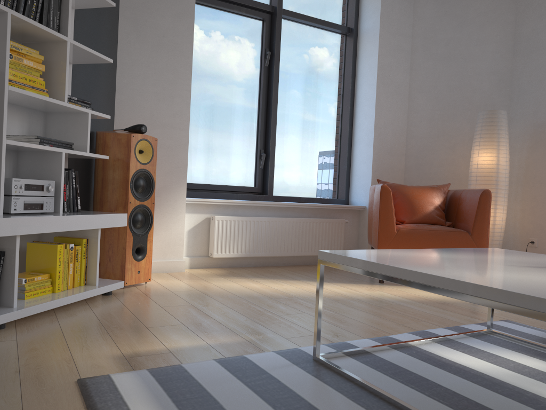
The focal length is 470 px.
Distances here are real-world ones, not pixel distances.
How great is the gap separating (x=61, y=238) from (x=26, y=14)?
1.21 metres

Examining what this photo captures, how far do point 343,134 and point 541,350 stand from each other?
11.0 ft

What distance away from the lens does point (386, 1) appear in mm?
4808

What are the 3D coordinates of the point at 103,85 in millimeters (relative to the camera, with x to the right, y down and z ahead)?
(-1218, -858, 3390)

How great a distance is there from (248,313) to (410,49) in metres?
3.64

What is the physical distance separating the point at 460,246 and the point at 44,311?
9.68ft

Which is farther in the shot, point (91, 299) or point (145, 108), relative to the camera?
point (145, 108)

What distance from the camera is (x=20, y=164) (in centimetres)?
264

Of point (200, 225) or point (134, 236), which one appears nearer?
point (134, 236)

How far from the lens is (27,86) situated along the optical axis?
2379mm

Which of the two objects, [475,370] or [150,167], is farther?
[150,167]

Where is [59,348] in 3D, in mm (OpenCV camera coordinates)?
(-851, 573, 1884)

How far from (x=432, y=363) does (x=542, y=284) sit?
748 millimetres

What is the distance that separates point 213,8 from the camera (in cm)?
438

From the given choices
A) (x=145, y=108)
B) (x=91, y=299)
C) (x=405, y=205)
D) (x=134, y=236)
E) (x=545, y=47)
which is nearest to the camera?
(x=91, y=299)

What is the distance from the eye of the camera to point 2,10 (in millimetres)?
2158

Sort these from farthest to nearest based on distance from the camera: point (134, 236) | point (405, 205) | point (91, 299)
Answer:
point (405, 205) → point (134, 236) → point (91, 299)

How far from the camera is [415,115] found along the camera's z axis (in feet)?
16.4

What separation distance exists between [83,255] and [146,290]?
0.51 metres

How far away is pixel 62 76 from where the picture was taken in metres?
2.57

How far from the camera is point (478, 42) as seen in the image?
483 centimetres

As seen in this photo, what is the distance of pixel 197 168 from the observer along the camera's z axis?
4369mm

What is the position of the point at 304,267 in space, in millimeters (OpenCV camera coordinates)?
(292, 587, 4429)
